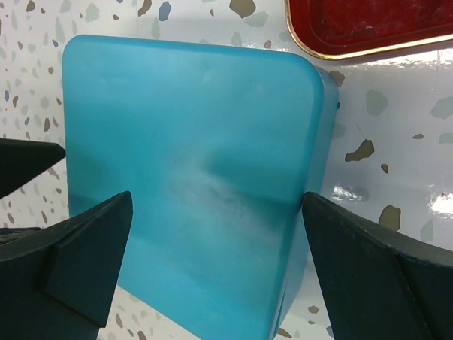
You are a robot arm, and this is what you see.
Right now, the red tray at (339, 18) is 0.130 metres from the gripper tips.
